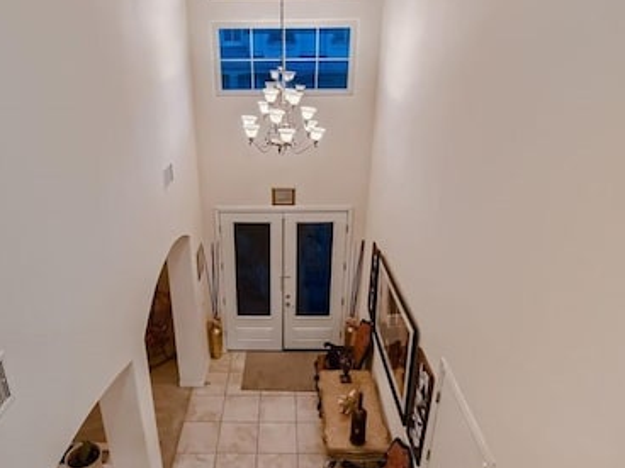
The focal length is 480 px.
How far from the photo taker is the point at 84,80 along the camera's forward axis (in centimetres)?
266

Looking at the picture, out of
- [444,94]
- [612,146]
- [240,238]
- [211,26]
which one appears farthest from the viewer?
[240,238]

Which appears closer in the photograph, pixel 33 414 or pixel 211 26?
pixel 33 414

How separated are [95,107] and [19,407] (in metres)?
1.73

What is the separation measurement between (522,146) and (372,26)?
395 centimetres

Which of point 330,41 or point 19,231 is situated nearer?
point 19,231

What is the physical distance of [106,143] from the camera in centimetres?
299

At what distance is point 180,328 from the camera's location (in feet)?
20.2

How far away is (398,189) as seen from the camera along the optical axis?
480cm

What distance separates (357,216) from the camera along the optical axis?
666 cm

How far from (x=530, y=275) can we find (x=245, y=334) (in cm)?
560

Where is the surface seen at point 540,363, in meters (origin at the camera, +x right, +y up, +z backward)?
(0.95, -0.54, -2.10)

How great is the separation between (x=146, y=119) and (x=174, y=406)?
12.9 feet

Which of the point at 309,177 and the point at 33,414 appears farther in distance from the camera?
the point at 309,177

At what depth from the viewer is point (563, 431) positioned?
1923 millimetres

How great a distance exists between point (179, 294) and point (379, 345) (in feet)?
8.40

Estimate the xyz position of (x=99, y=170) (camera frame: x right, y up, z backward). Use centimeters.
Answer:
(-134, 40, -289)

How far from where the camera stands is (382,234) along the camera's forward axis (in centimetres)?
546

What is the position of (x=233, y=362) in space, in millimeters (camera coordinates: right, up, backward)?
(-1194, -1889, -7061)

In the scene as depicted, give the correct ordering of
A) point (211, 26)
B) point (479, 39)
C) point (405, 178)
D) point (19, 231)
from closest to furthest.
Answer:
1. point (19, 231)
2. point (479, 39)
3. point (405, 178)
4. point (211, 26)

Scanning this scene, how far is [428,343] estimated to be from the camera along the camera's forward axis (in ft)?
12.1

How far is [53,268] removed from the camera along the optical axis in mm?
2344

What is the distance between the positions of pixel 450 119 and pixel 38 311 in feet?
9.08
